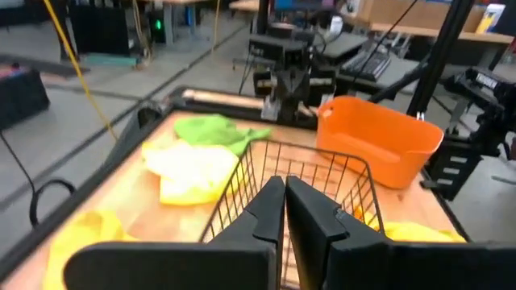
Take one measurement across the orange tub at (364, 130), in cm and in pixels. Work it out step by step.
Actual span: about 25.6 cm
Edge pixels: (318, 122), (425, 161)
Span in the image = sqrt((425 - 318)^2 + (161 - 122)^2) = 114 px
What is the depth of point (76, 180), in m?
2.016
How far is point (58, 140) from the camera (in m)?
2.440
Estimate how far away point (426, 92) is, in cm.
72.9
